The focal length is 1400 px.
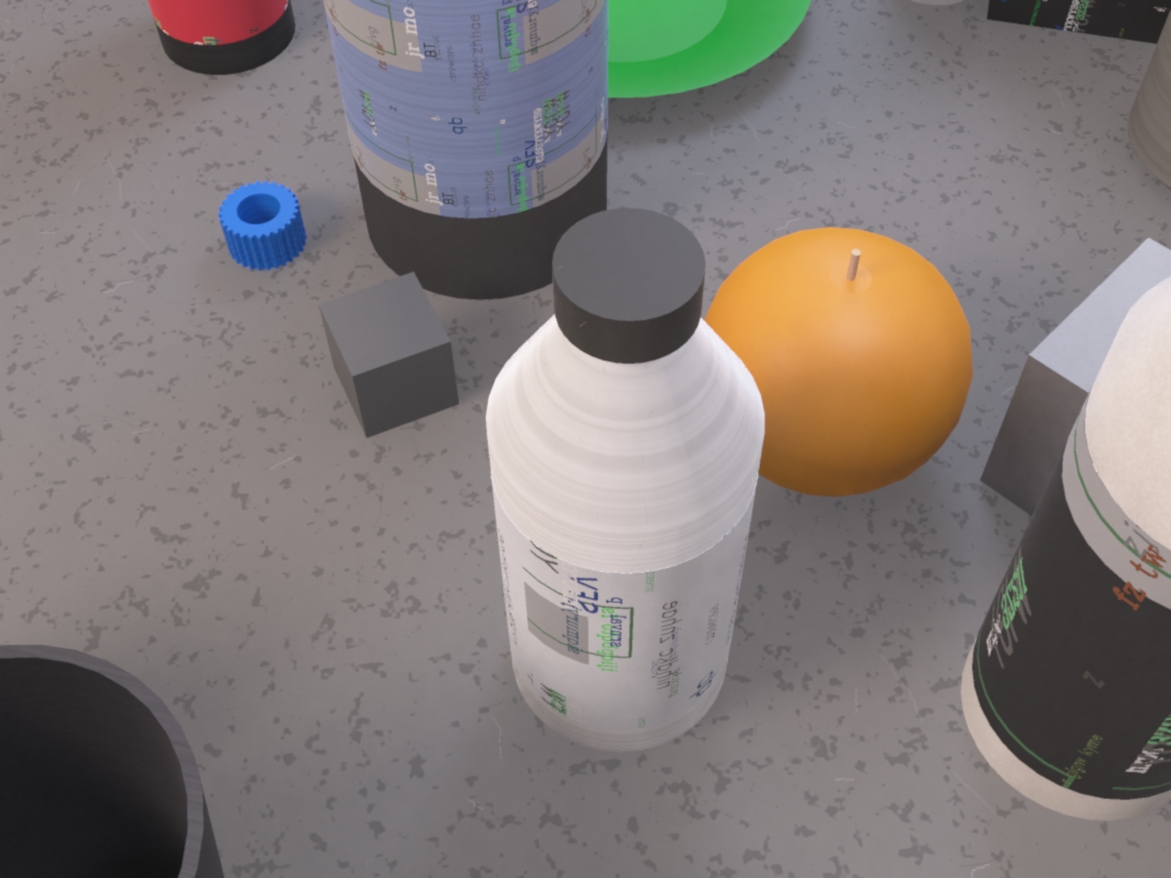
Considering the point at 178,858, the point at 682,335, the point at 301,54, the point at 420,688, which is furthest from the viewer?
the point at 301,54

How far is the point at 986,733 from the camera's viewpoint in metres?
0.381

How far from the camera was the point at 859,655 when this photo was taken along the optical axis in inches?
15.99

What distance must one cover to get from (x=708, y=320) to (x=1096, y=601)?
0.149 meters

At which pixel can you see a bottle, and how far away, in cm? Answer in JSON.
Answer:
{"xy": [624, 488], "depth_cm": 29.2}

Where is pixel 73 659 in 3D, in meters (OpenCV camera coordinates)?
(-0.106, 0.046, 0.291)

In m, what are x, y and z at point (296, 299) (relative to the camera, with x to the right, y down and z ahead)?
(-0.101, -0.049, 0.488)

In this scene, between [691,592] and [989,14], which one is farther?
[989,14]

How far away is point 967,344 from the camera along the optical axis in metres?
0.402

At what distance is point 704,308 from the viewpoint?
19.06 inches

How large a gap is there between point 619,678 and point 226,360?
7.74 inches

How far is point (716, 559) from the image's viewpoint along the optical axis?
32.1cm

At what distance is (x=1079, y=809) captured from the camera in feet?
1.224

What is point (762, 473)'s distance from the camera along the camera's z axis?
1.363 ft

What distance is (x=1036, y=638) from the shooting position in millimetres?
336

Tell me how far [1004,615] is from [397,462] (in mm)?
194

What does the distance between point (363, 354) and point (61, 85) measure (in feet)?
0.716

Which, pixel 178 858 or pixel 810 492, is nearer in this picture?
pixel 178 858
